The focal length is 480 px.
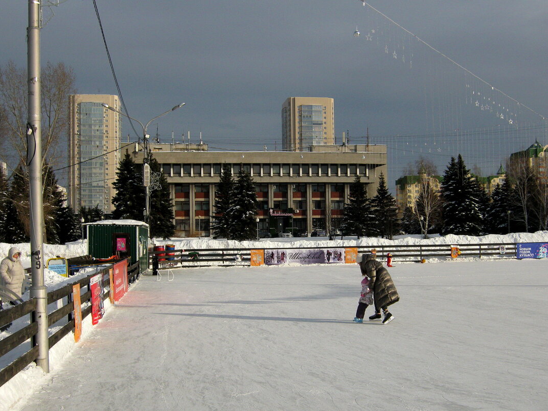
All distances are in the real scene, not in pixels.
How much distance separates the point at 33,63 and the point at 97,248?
19.7 meters

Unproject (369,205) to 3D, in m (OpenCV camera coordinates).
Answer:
(13.00, 0.00, 65.12)

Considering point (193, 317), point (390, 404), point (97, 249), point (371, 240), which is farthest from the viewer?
point (371, 240)

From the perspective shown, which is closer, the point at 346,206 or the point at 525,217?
the point at 525,217

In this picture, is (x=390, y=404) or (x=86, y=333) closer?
(x=390, y=404)

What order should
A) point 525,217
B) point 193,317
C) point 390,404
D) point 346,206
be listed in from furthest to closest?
point 346,206 > point 525,217 > point 193,317 > point 390,404

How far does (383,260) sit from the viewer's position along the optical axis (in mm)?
33477

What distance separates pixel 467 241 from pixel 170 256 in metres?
25.2

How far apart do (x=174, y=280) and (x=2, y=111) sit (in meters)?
22.8

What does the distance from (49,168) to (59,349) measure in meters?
34.2

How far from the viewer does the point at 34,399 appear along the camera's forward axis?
5512 millimetres

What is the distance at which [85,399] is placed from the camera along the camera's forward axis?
554 centimetres

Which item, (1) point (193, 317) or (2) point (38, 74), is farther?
(1) point (193, 317)

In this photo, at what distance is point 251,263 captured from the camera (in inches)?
1252

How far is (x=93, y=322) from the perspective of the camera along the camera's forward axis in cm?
1029

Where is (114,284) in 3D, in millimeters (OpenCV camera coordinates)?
(-4592, 2272, 13823)

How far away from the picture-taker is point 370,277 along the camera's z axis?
1006cm

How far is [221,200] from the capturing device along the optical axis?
65495 mm

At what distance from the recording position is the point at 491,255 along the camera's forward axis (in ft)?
115

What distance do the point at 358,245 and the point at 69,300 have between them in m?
29.9

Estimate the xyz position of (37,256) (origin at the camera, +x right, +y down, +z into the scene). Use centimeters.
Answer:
(-325, 71, 663)

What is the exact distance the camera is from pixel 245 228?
56.7 meters

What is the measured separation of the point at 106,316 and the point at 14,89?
3053 centimetres
